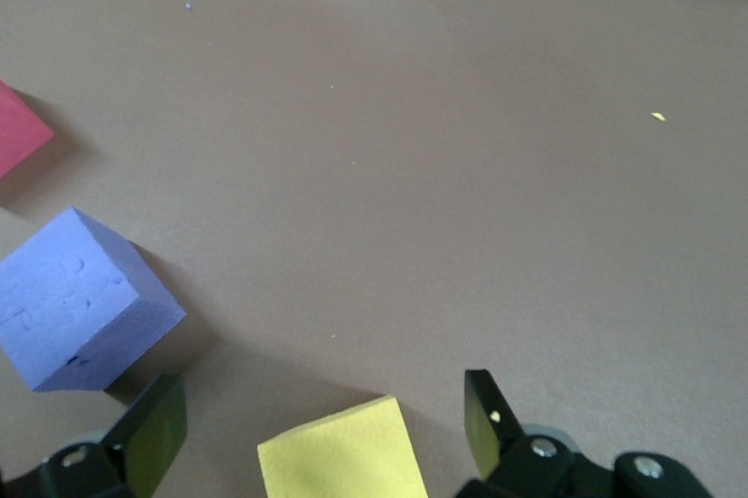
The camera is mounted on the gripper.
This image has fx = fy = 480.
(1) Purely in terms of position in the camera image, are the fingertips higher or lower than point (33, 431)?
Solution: higher
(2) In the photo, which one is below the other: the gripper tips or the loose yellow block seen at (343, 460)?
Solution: the loose yellow block seen at (343, 460)
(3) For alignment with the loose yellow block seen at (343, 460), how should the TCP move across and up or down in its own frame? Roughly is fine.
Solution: right: 1 cm, then down: 4 cm
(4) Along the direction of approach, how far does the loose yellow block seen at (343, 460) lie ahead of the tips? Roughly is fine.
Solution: 2 cm
